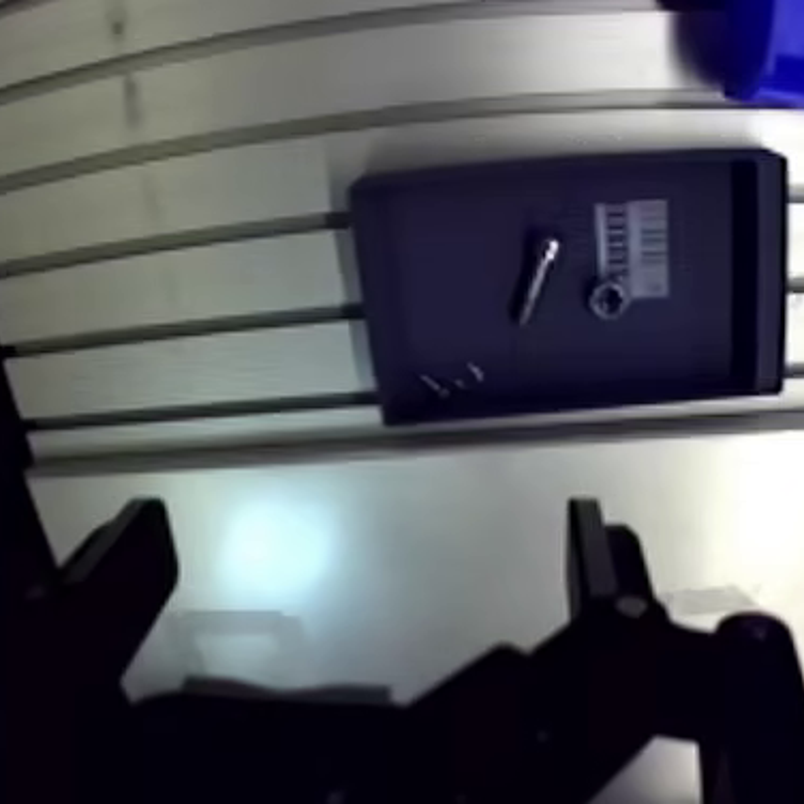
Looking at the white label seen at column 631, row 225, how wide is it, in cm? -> 3.6cm.
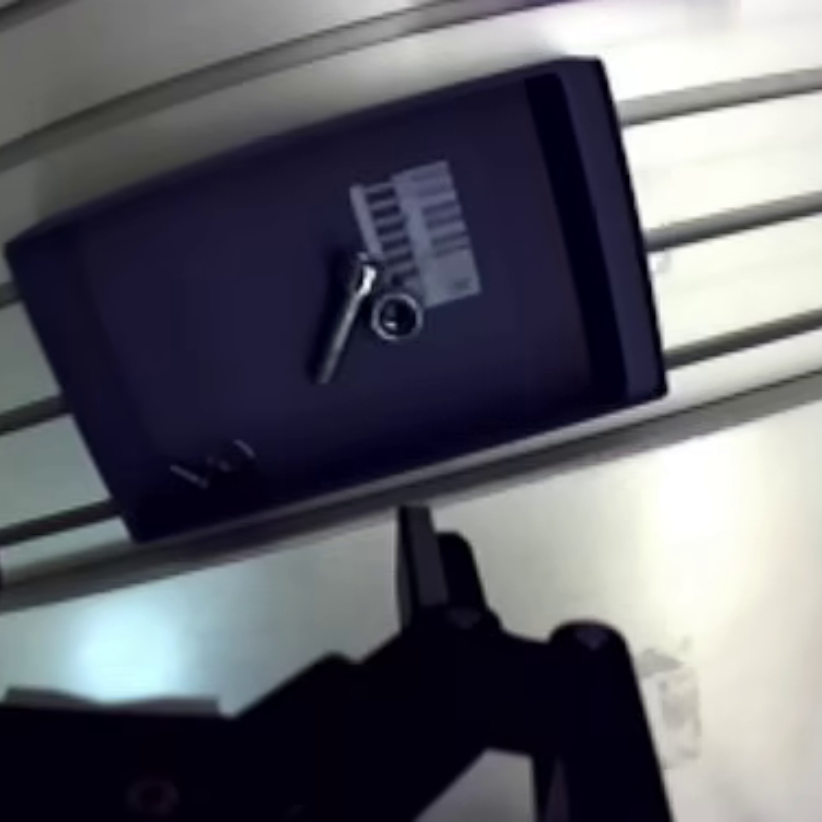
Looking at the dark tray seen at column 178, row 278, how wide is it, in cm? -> 12.9cm.
